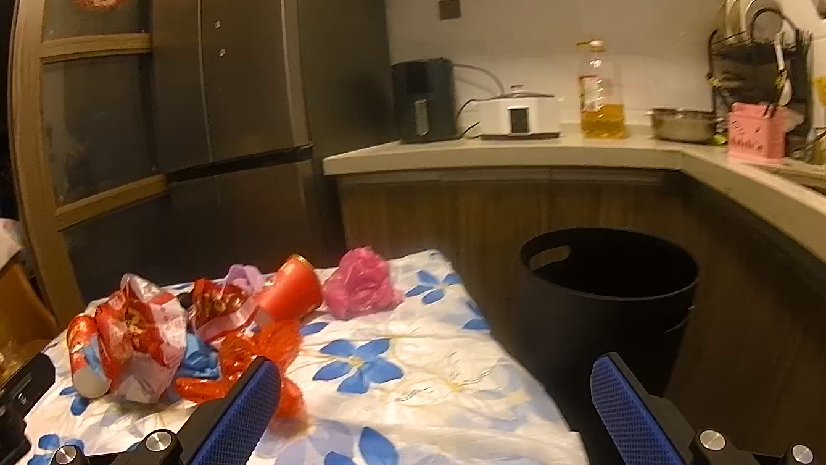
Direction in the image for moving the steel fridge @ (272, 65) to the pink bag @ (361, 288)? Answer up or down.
down
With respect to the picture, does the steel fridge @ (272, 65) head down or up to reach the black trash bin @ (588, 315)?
down
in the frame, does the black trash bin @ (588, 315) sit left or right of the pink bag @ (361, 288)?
right
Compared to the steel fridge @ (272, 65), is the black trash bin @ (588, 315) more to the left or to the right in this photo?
right
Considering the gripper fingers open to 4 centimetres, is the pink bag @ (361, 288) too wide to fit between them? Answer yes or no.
yes
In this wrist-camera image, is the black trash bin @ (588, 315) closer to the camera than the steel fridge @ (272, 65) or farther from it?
closer
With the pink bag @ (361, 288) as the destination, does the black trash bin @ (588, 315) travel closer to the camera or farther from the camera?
farther
